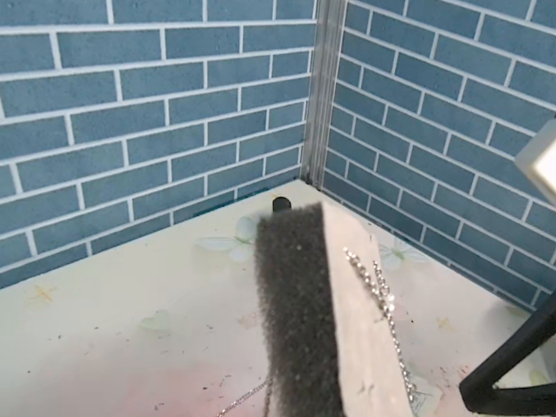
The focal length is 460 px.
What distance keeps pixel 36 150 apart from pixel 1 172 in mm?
40

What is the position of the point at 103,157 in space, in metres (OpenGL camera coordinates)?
(-0.209, 0.055, -0.635)

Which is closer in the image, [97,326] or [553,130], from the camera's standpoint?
[553,130]

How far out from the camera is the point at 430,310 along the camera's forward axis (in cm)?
59.5

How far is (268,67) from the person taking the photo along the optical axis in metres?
0.765

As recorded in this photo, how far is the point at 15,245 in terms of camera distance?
0.604m

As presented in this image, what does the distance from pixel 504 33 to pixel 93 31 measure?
1.658 feet

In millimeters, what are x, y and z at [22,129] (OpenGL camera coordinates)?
(-261, 75, -559)

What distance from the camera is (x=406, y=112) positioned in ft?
2.441

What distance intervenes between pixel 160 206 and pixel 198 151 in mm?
94

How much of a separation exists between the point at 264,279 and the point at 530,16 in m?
0.630

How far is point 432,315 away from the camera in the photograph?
58.5 centimetres

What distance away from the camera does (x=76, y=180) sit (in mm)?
623

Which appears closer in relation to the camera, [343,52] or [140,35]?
[140,35]

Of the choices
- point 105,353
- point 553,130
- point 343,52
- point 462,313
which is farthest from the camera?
point 343,52

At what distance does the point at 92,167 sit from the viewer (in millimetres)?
630

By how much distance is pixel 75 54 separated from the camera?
564 millimetres

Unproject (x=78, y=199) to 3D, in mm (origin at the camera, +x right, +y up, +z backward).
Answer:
(-237, 6, -634)

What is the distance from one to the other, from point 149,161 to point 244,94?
176 millimetres

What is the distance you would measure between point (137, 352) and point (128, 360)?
0.041 feet

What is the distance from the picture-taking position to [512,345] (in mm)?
190

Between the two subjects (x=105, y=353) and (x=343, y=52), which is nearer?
(x=105, y=353)

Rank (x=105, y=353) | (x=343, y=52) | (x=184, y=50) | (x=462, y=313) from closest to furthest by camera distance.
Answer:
1. (x=105, y=353)
2. (x=462, y=313)
3. (x=184, y=50)
4. (x=343, y=52)
